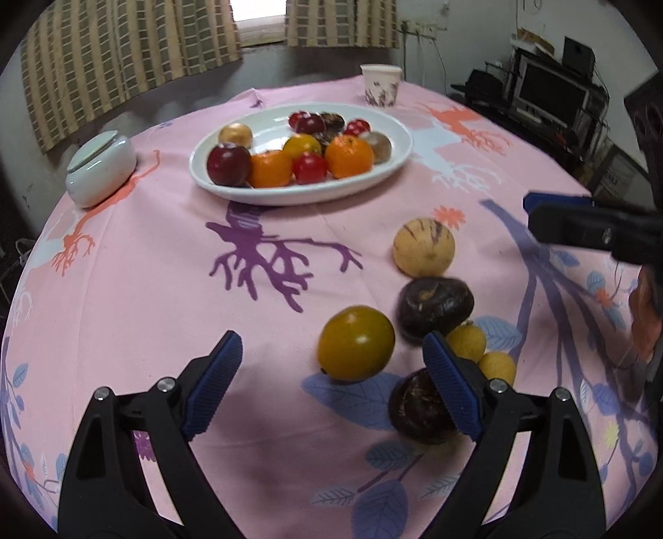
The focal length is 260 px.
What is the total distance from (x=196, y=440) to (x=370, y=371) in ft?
0.355

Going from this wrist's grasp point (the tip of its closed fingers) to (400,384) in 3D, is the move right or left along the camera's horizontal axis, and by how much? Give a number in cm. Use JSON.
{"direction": "right", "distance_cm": 3.6}

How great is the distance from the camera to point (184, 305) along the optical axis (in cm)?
15.9

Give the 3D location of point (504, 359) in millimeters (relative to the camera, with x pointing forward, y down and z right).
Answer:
(110, 53, 95)

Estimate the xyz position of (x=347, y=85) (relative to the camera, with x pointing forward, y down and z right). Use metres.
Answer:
(0.478, -0.404, 0.037)

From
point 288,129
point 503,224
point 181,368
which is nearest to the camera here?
point 181,368

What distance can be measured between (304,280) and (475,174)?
0.795 feet

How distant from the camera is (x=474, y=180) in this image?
24.9 centimetres

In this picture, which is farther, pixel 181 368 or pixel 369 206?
pixel 369 206

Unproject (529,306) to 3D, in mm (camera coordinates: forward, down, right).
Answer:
(151, 33, 153)

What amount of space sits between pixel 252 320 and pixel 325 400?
2.65 inches

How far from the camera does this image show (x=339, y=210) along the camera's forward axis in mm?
215

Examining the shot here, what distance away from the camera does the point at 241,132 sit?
0.905ft

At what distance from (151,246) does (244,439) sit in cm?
18.5

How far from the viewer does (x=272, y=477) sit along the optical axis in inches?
3.73

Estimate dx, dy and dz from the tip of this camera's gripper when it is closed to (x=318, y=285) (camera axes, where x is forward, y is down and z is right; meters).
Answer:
(0.032, -0.021, -0.008)

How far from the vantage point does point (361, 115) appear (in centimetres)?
32.1

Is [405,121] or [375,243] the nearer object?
[375,243]

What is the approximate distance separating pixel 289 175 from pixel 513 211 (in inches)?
9.12

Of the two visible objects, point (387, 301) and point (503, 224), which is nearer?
point (387, 301)

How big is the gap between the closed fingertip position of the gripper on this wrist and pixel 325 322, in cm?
2.2

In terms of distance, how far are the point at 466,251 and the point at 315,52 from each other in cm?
103.2

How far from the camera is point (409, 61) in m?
0.879

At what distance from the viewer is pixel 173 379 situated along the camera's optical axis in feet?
0.231

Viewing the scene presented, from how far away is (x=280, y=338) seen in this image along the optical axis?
14.7cm

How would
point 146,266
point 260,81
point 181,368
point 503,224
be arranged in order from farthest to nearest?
point 260,81
point 503,224
point 146,266
point 181,368

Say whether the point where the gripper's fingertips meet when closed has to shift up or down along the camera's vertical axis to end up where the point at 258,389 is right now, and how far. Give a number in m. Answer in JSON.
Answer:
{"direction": "down", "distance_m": 0.036}
